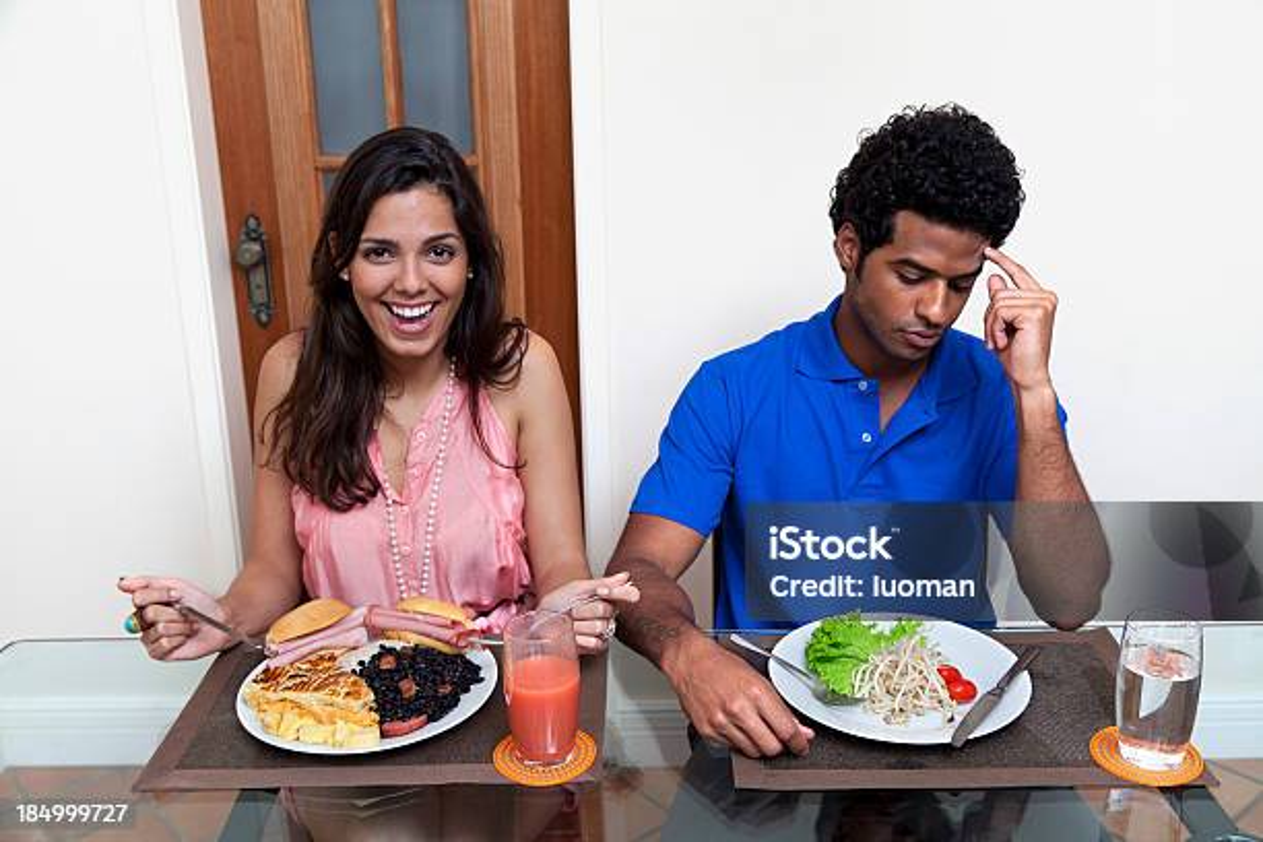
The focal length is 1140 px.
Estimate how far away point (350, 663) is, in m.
1.091
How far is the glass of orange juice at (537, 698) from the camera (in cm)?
107.0
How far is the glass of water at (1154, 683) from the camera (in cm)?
106.0
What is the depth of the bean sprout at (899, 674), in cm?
111.5
